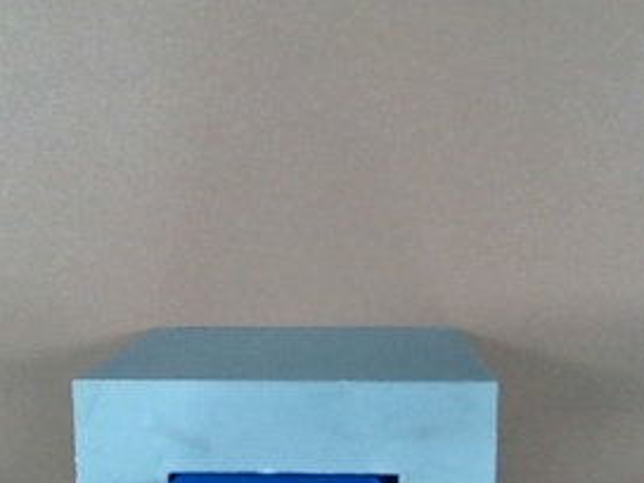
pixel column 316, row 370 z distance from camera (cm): 20.1
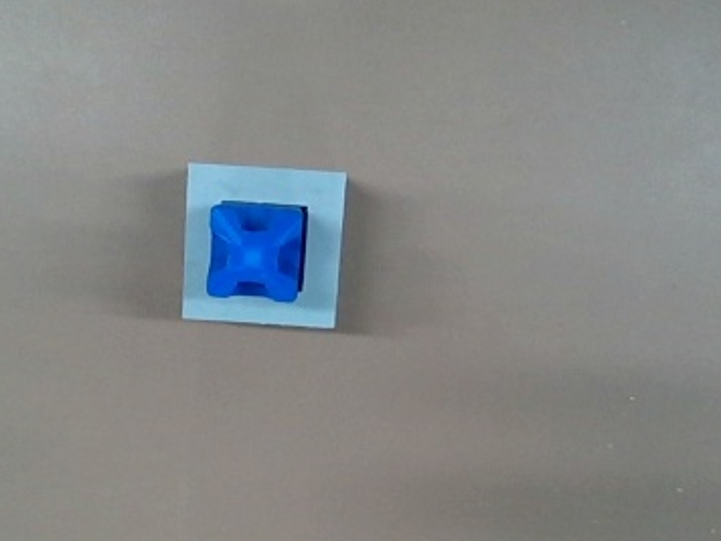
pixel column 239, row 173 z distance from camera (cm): 44.4
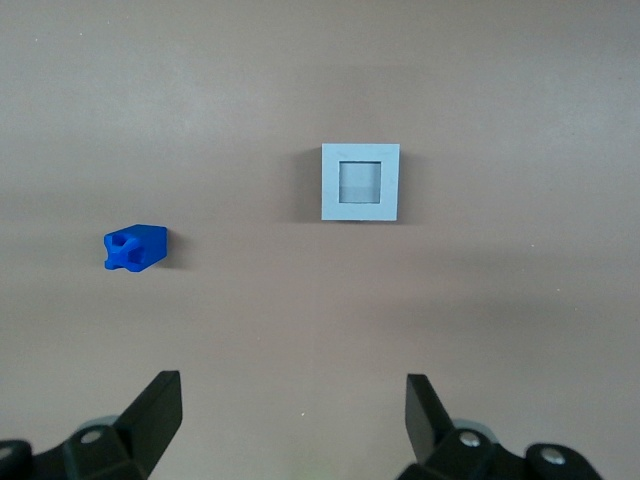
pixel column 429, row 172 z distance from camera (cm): 52.7
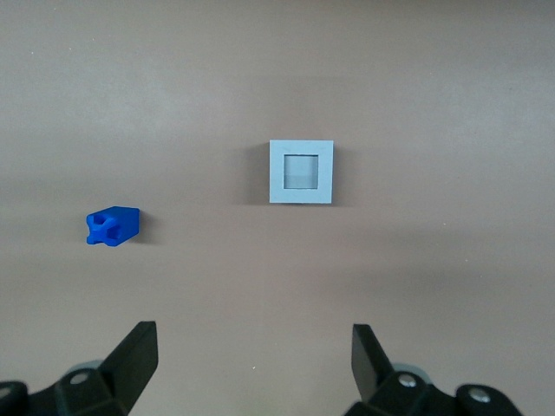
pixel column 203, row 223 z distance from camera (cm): 57.2
